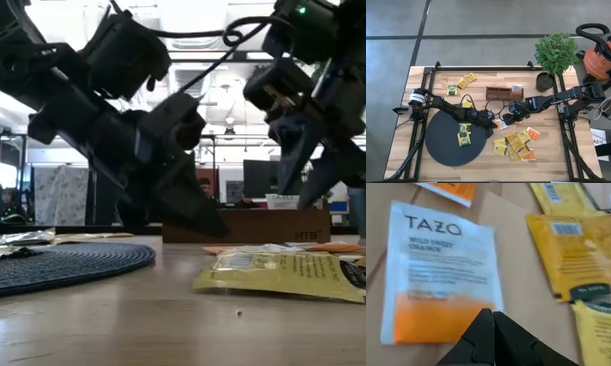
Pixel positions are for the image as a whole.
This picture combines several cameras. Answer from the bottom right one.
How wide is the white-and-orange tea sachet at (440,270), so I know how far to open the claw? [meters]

0.068

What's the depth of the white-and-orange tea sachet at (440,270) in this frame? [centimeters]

13.2

